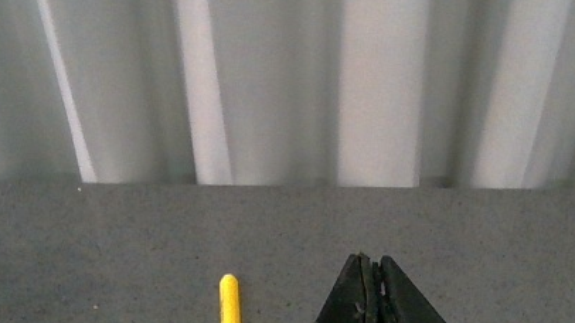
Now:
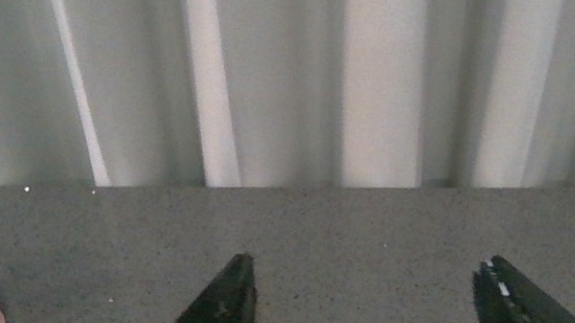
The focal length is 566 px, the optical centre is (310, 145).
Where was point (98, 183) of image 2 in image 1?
[84, 179]
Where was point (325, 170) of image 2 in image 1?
[319, 167]
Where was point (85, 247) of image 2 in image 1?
[70, 248]
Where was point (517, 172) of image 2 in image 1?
[518, 172]
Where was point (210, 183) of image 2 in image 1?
[201, 180]
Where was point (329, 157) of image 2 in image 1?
[324, 155]
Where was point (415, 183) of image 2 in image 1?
[413, 183]
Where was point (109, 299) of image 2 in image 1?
[94, 305]
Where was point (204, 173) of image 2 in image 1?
[195, 170]
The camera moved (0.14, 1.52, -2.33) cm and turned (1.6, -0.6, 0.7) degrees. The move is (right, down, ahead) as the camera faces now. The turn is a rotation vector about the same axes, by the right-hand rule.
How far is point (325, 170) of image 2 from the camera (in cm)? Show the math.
Same point in image 1: (319, 167)
Lens distortion: small
With the camera's turn undone = (319, 167) rotated by (-1.6, 0.6, -0.7) degrees = (325, 183)
Disparity in y = 183 - 170 = 13 px
Pixels from centre = 183 - 145 = 38 px
Depth = (focal length * move down - pixels from centre * move ahead) / disparity = (566 * 1.52 - 38 * (-2.33)) / 13 = (860.32 - (-88.54)) / 13 = 948.86 / 13 = 73.0 cm
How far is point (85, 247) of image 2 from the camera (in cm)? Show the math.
Same point in image 1: (70, 248)
Lens distortion: small
With the camera's turn undone = (70, 248) rotated by (-1.6, 0.6, -0.7) degrees = (77, 267)
Disparity in y = 267 - 247 = 20 px
Pixels from centre = 267 - 145 = 122 px
Depth = (focal length * move down - pixels from centre * move ahead) / disparity = (566 * 1.52 - 122 * (-2.33)) / 20 = (860.32 - (-284.26)) / 20 = 1144.58 / 20 = 57.2 cm
